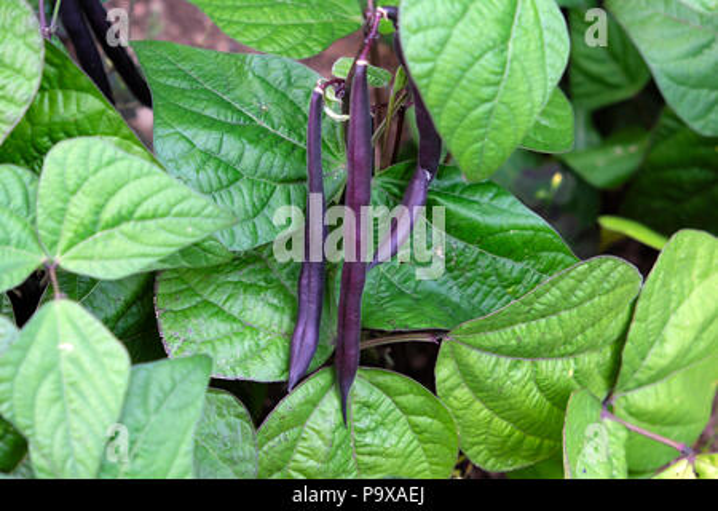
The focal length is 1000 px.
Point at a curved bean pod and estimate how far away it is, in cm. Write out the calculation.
Pixel: (311, 267)
Opposite edges: (289, 388), (318, 85)
Size in pixels = sqrt((318 - 289)^2 + (388 - 85)^2) = 304 px
Real size ≈ 11.8 cm
Distance from the camera = focal length * real size / size in pixels = 1000 * 11.8 / 304 = 38.8 cm
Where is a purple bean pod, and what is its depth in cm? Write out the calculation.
Pixel: (355, 206)
Opposite edges: (345, 420), (364, 59)
Size in pixels = sqrt((364 - 345)^2 + (420 - 59)^2) = 361 px
Real size ≈ 13.0 cm
Distance from the camera = focal length * real size / size in pixels = 1000 * 13.0 / 361 = 36.0 cm
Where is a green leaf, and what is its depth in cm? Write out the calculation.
Pixel: (535, 363)
Opposite edges: (461, 449), (627, 264)
Size in pixels = sqrt((627 - 461)^2 + (449 - 264)^2) = 249 px
Real size ≈ 10.2 cm
Distance from the camera = focal length * real size / size in pixels = 1000 * 10.2 / 249 = 41.0 cm
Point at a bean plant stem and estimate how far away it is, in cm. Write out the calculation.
Pixel: (650, 435)
Opposite edges: (602, 412), (691, 452)
Size in pixels = sqrt((691 - 602)^2 + (452 - 412)^2) = 98 px
Real size ≈ 4.2 cm
Distance from the camera = focal length * real size / size in pixels = 1000 * 4.2 / 98 = 42.9 cm
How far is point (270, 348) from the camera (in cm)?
39.6
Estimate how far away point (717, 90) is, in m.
0.512
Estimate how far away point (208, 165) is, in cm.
38.1
